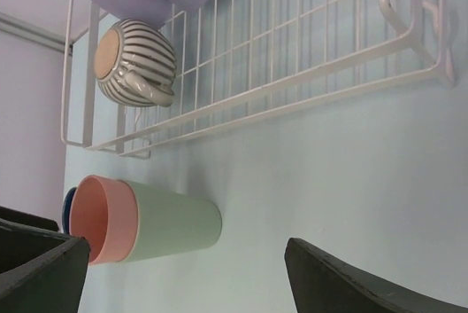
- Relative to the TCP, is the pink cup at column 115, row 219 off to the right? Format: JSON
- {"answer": false}
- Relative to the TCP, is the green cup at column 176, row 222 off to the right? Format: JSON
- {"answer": false}
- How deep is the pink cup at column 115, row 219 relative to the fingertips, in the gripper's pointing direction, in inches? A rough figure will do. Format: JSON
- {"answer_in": 4}
